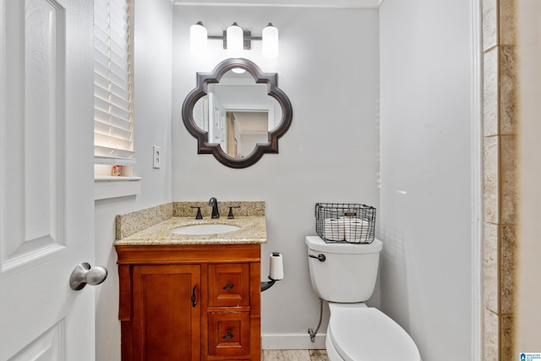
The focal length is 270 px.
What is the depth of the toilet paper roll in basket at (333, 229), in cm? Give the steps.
Opposite edges: (333, 218), (333, 241)
Physical size ≈ 13.4 cm
Size in pixels = 241 − 218 = 23 px
Depth = focal length × physical size / size in pixels = 270 × 13.4 / 23 = 157.3 cm
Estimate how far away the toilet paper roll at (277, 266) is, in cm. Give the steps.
Opposite edges: (276, 252), (276, 280)
Physical size ≈ 15.7 cm
Size in pixels = 280 − 252 = 28 px
Depth = focal length × physical size / size in pixels = 270 × 15.7 / 28 = 151.4 cm
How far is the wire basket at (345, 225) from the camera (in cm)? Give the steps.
Opposite edges: (315, 222), (375, 224)
Physical size ≈ 36.6 cm
Size in pixels = √((375 − 315)² + (224 − 222)²) = 60 px
Depth = focal length × physical size / size in pixels = 270 × 36.6 / 60 = 164.7 cm
